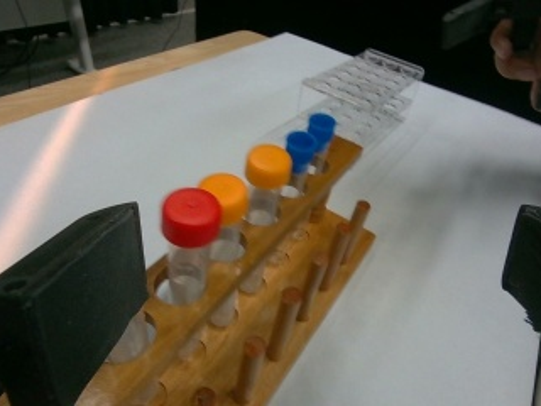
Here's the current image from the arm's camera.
Q1. I'd like the distance from the camera to the spot at pixel [147, 38]. Report lengths in centimetres. Answer in JSON.
A1. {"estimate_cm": 225.5}

Q2. The spot at pixel [398, 205] — depth, in centimetres? Answer in JSON.
A2. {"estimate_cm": 35.3}

Q3. Say the depth of the spot at pixel [438, 198]. Report lengths in centimetres. Answer in JSON.
A3. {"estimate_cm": 36.8}

Q4. How much farther off is the spot at pixel [218, 65] than the spot at pixel [462, 329], in centimetres? Answer in JSON.
A4. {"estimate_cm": 29.4}

Q5. At what distance from the camera does the spot at pixel [166, 27] appear, in centimetres? Answer in JSON.
A5. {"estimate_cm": 242.5}

Q6. Checking: how far is the spot at pixel [186, 168] from my camera right now, in centimetres? Answer in JSON.
A6. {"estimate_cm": 36.1}

